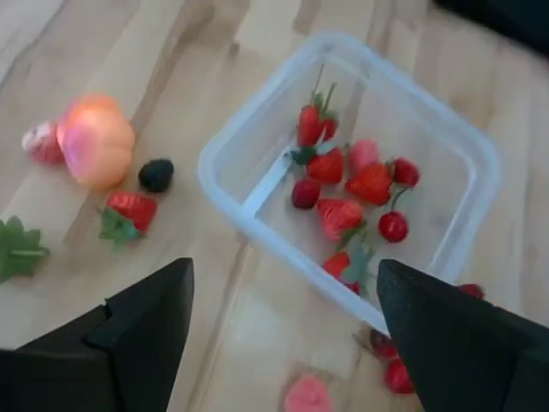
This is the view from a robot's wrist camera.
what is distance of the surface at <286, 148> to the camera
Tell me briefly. The range from the camera to the surface at <286, 148> is 315 mm.
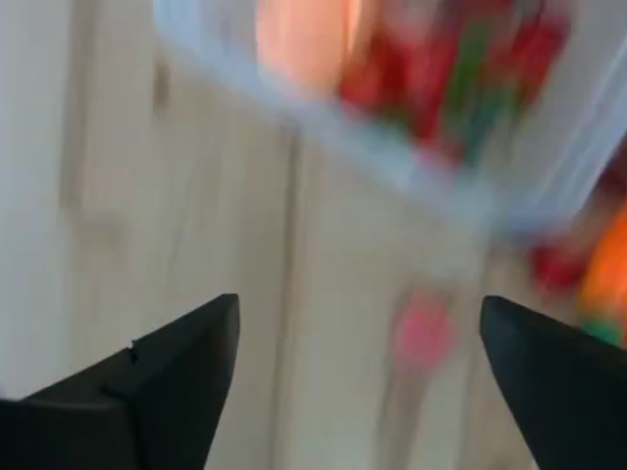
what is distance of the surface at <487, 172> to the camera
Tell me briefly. The range from the camera to the surface at <487, 172> is 217 mm.
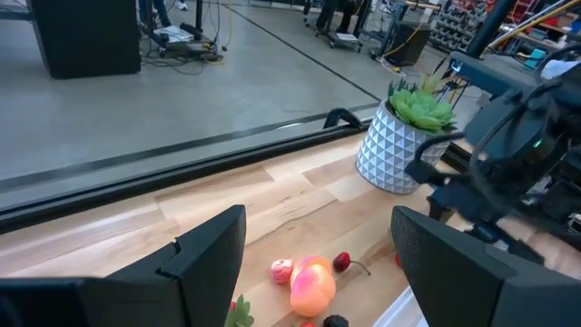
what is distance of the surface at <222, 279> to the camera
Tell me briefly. The range from the camera to the surface at <222, 279> is 82 mm.
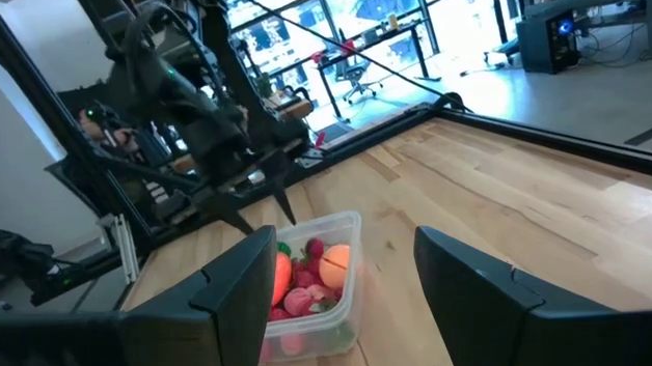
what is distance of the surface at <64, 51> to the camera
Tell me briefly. The range from the camera to the surface at <64, 51> is 3283 mm.
